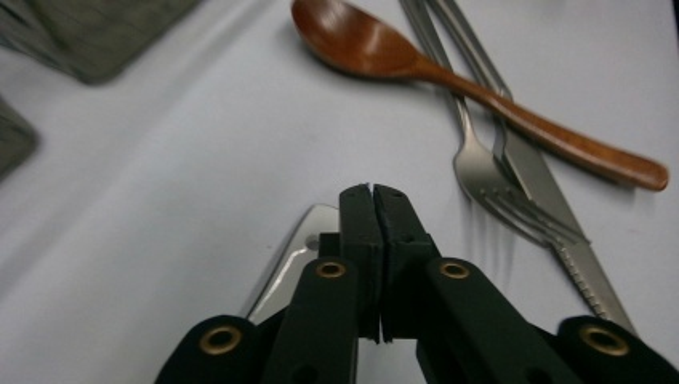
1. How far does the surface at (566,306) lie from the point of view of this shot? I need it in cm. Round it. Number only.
13
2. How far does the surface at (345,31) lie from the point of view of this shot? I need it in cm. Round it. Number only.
17
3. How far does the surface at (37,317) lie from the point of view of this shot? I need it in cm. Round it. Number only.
11
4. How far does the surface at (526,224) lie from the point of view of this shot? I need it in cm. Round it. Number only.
14
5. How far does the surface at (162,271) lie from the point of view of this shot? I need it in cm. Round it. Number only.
12
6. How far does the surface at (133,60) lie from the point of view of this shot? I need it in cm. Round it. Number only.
16
